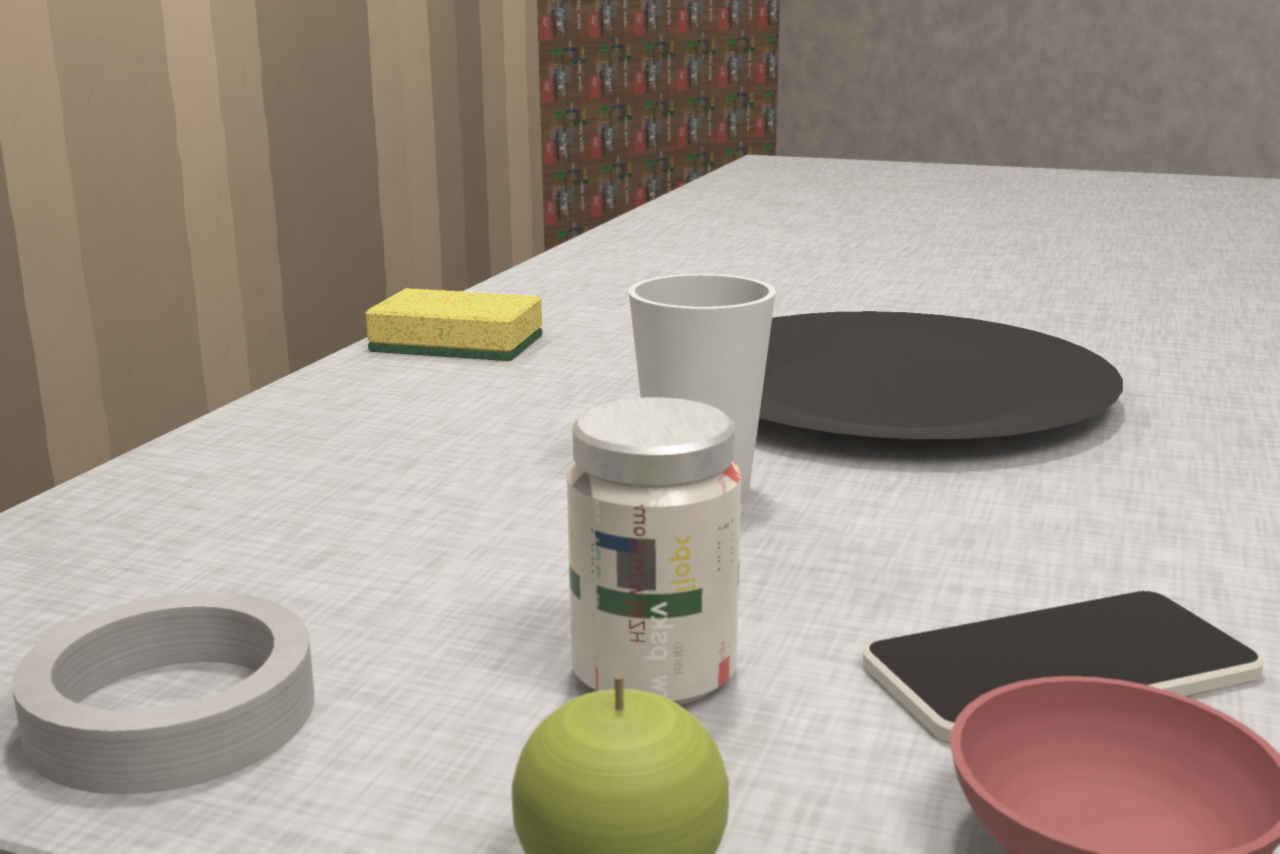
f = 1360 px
Compute the depth of the cup at (706, 347) in camera coordinates. No need to be exact.
approx. 0.63m
Compute the depth of the plate at (928, 376) in camera coordinates. No need to be exact.
approx. 0.87m
Compute the depth of point (388, 830) in camera coordinates. No need to be exact.
approx. 0.43m
Compute the depth of the sponge at (455, 324) in camera coordinates. No need to be exact.
approx. 0.92m
Compute the depth of the jar at (654, 547) in camera coordinates. No need to be exact.
approx. 0.47m
Compute the depth of point (1246, 710) in camera coordinates. No need to be exact.
approx. 0.49m
Please compute the straight-line distance between the sponge at (455, 324) and the jar at (654, 547). No need to be exact.
approx. 0.48m
the depth at point (939, 527)? No need to be exact.
approx. 0.65m
